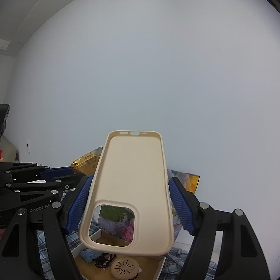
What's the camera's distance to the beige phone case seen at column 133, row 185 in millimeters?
116
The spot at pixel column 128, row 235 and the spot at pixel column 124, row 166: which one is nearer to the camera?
spot at pixel column 124, row 166
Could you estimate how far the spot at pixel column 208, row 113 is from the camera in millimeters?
359
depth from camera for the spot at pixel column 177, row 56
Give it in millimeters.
385
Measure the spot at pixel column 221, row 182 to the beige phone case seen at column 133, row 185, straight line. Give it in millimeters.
357
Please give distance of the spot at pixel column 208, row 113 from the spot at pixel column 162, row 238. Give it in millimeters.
373
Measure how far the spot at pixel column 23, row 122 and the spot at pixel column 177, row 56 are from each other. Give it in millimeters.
1248
